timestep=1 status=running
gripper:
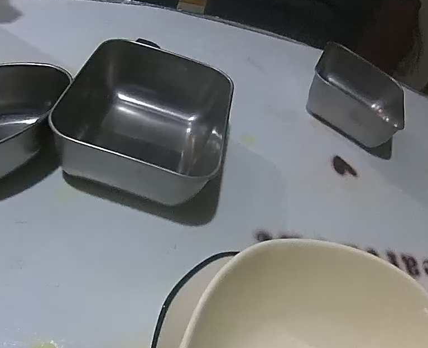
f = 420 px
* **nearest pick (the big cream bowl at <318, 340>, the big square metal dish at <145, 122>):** The big cream bowl
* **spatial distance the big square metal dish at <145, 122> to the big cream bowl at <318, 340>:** 8 in
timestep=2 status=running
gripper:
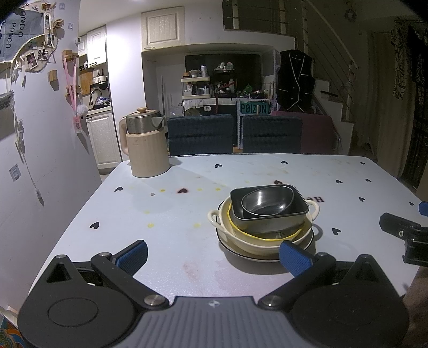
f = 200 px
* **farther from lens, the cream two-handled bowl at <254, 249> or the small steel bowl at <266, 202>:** The small steel bowl
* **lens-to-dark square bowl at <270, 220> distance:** 13 in
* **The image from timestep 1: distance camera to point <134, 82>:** 12 in
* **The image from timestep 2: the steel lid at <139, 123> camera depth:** 22 in
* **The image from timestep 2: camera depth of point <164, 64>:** 83 in
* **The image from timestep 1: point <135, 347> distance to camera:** 7 in
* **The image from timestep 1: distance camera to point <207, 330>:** 6 in
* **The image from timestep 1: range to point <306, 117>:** 16 in
